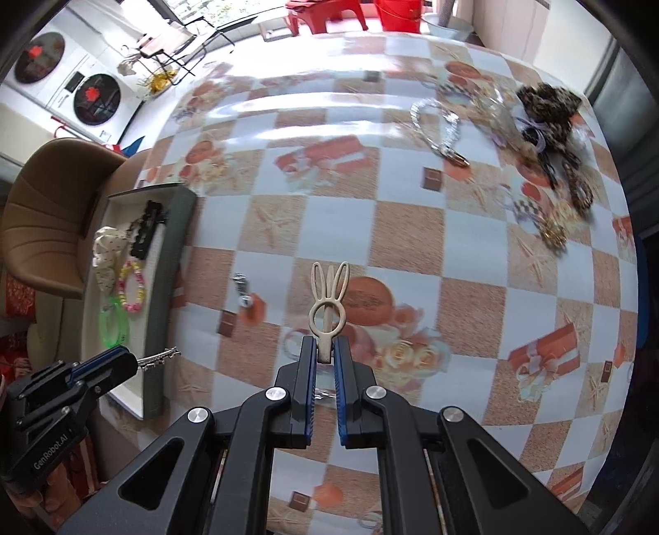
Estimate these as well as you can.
Q: Depth estimate for the spot at [434, 437], please.
A: 6.2 cm
Q: How far does the spot at [414, 238] lie from the point of view of this shot?
A: 21.0 cm
Q: Report the depth value at the spot at [343, 227].
A: 22.6 cm
Q: The spot at [167, 378] is further than the spot at [436, 356] by how much?
A: 5.8 cm
Q: Which of these two is further from the camera: the spot at [520, 334], the spot at [483, 130]?
A: The spot at [483, 130]
